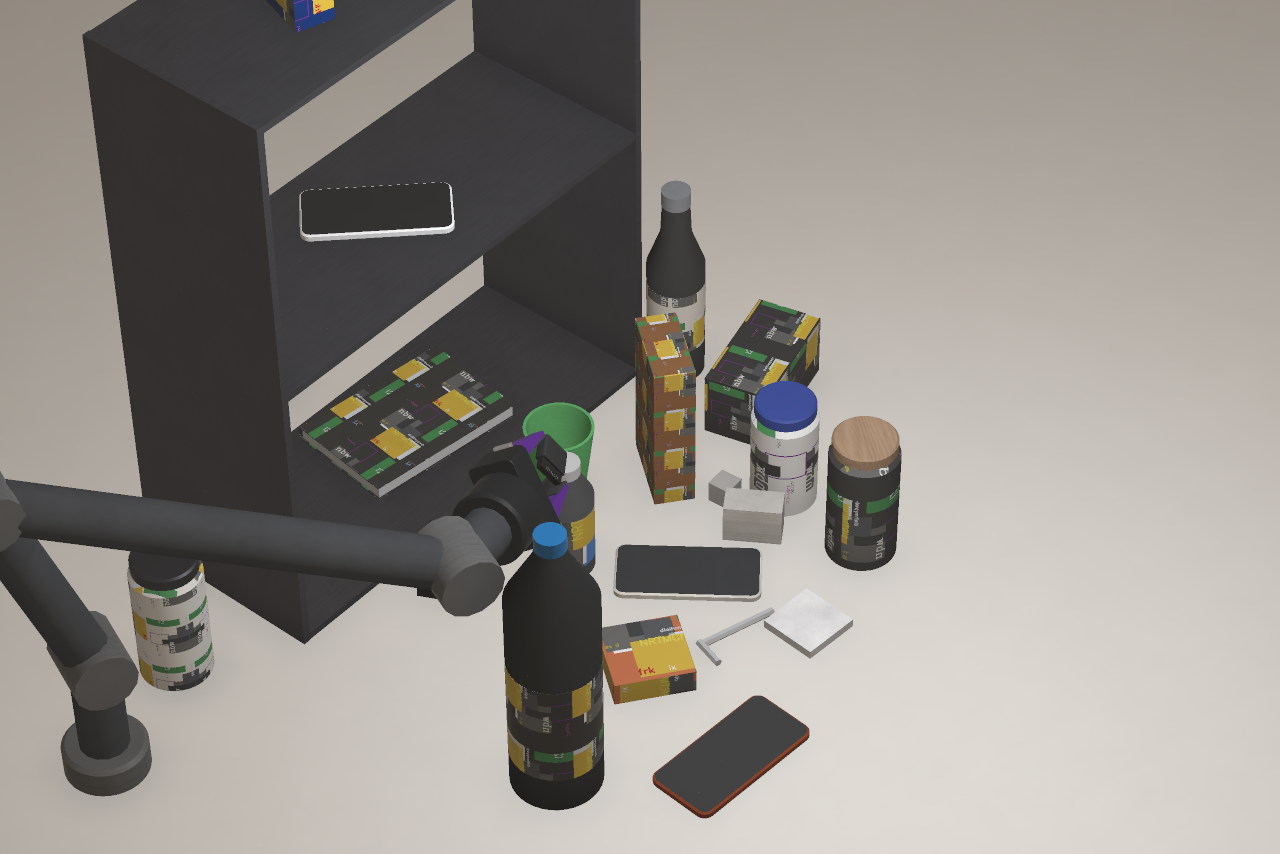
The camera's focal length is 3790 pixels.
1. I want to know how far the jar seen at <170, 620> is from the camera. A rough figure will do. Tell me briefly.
Somewhere near 12 feet.
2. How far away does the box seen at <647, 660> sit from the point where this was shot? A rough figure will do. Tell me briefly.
Its depth is about 12 feet.
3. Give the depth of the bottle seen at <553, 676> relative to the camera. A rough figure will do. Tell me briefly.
I'd say 11 feet.
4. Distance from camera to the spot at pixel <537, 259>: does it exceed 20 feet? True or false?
false
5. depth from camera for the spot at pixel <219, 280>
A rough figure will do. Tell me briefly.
Roughly 11 feet from the viewpoint.
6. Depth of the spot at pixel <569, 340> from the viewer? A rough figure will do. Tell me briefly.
About 13 feet.
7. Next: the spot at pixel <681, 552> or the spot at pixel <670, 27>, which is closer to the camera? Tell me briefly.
The spot at pixel <681, 552> is closer to the camera.
